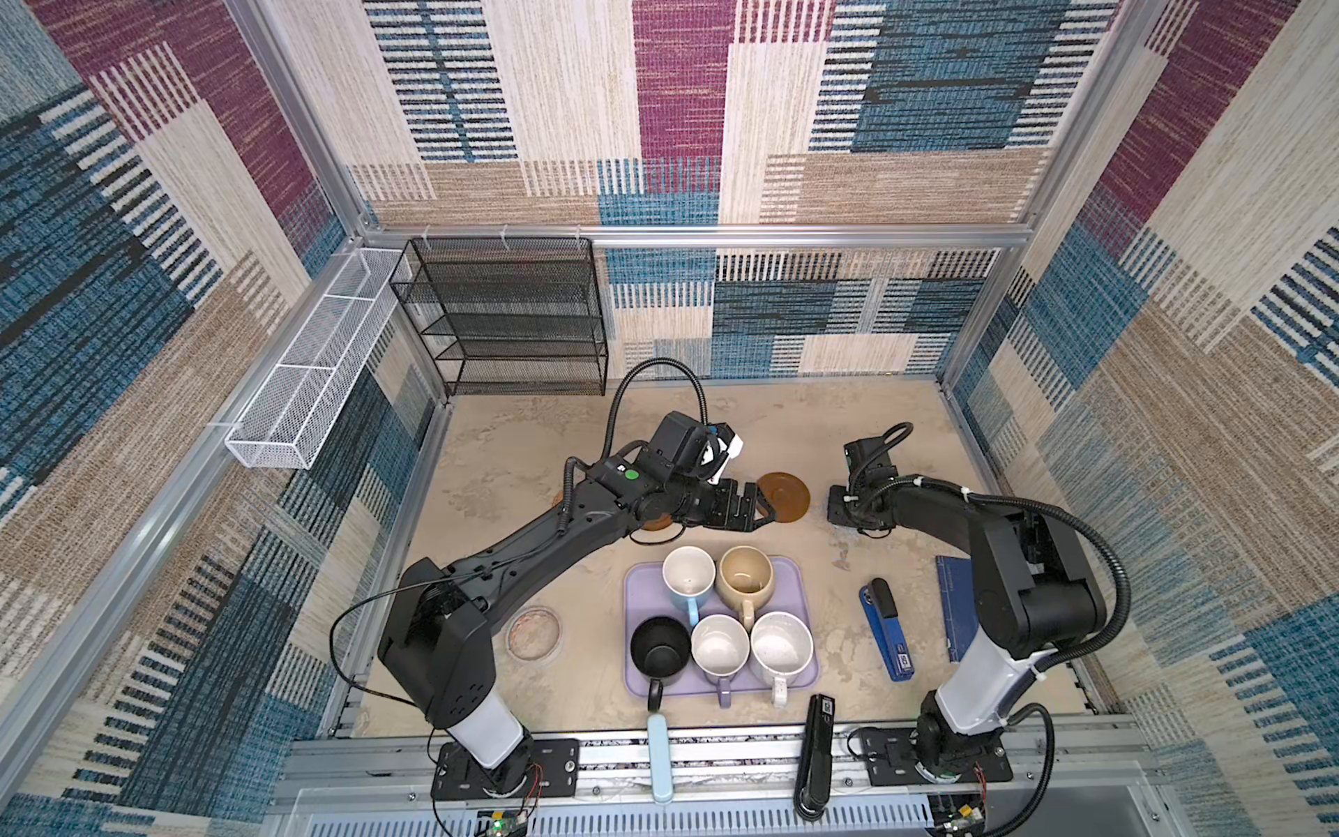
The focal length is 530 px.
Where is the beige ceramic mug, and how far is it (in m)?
(745, 579), 0.914 m
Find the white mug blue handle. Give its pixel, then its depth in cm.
(687, 572), 88.8 cm
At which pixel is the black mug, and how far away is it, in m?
(660, 644), 0.841 m
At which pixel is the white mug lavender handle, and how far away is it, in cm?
(720, 644), 83.7 cm
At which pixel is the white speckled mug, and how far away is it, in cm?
(782, 642), 84.4 cm
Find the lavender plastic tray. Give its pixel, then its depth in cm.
(647, 593), 90.3 cm
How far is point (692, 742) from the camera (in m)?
0.784
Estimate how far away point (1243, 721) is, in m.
0.626
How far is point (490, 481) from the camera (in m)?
1.067
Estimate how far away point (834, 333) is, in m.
1.173
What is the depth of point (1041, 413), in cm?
96.2
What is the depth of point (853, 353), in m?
1.224
